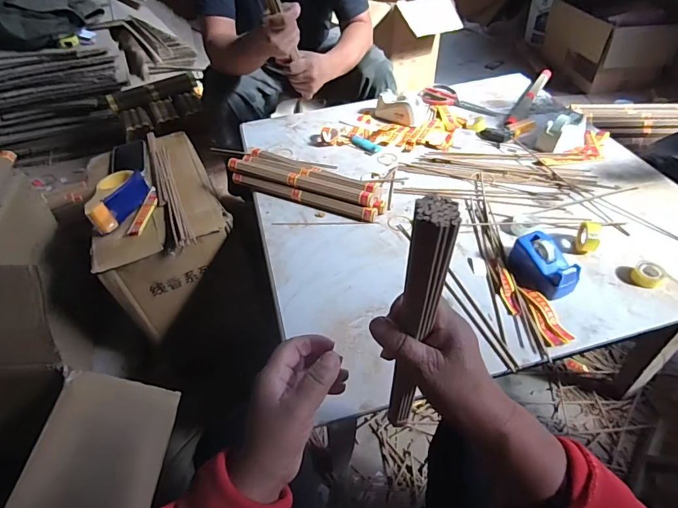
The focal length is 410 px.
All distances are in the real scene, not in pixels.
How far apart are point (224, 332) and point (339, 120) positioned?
0.62 meters

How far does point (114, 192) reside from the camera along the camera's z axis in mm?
815

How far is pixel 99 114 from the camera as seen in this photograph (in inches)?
64.41

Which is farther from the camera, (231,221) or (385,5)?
(385,5)

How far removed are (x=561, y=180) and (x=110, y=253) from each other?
0.88 metres

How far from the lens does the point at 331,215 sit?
0.77 metres

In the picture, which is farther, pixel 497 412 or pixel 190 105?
pixel 190 105

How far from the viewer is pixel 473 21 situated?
7.948ft

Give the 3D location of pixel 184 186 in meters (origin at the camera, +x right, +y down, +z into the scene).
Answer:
(-0.339, -0.149, 0.894)

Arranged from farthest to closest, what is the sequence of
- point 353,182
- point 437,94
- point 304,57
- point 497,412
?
point 437,94, point 304,57, point 353,182, point 497,412

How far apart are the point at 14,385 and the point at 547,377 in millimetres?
1089

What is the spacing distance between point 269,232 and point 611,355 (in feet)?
2.90

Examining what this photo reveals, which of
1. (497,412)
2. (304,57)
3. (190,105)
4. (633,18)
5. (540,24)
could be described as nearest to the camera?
(497,412)

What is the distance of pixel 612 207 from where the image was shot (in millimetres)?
741

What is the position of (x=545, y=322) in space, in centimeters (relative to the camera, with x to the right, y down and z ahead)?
(29.4, 9.8, 58.0)

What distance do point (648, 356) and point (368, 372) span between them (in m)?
0.65

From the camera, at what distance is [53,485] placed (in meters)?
0.52

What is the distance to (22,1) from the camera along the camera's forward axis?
1.46 meters

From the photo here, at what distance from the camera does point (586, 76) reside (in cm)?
179.6

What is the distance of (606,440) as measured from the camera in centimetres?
87.0

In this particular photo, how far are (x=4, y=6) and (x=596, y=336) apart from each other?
1.98 meters

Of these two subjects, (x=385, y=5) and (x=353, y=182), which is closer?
(x=353, y=182)

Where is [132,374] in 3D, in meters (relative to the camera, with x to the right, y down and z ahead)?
(-0.524, 0.305, 1.033)
